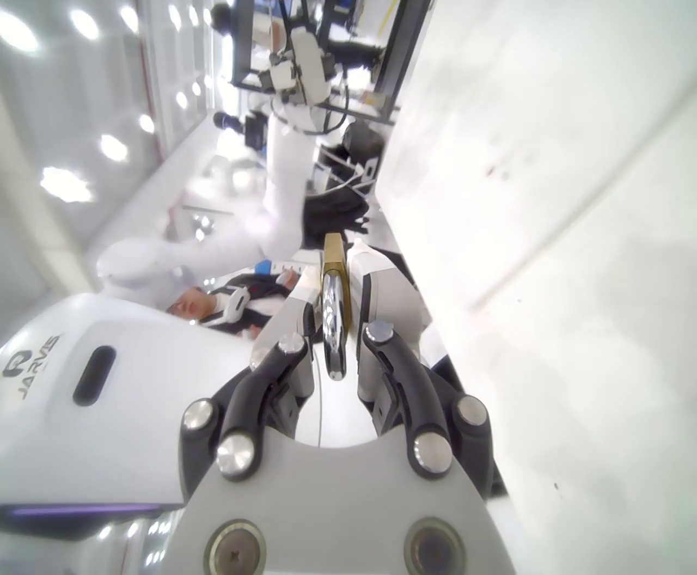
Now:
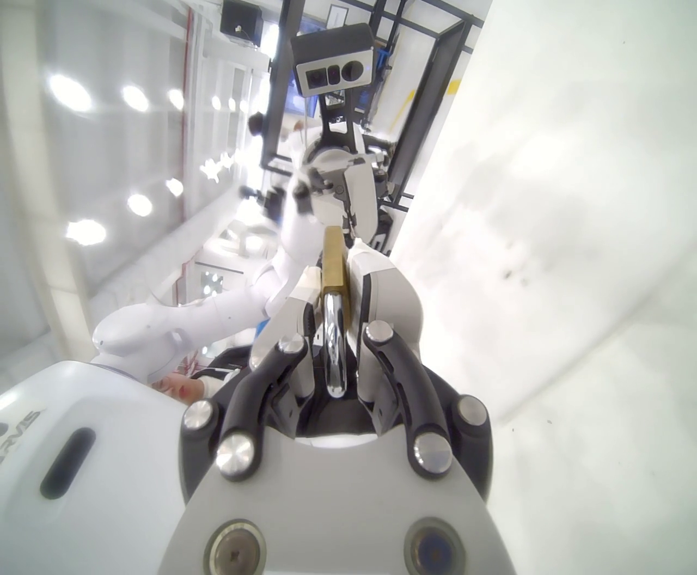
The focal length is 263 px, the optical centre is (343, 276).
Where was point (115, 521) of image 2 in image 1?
[147, 418]
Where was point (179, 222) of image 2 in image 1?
[158, 163]
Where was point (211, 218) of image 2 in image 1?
[189, 155]
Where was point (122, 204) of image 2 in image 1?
[94, 150]
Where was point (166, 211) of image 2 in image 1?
[142, 152]
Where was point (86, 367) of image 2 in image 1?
[95, 297]
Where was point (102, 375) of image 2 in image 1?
[111, 302]
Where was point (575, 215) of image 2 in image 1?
[558, 100]
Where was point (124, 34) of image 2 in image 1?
out of view
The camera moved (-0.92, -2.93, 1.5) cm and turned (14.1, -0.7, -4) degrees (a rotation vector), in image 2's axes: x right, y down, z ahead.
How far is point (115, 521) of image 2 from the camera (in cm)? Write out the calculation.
Same point in image 1: (147, 418)
Lens distortion: too large to triangulate
Depth ~ 21.8 cm
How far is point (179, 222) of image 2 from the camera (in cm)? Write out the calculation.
Same point in image 1: (158, 163)
Lens distortion: too large to triangulate
Depth ~ 517.5 cm
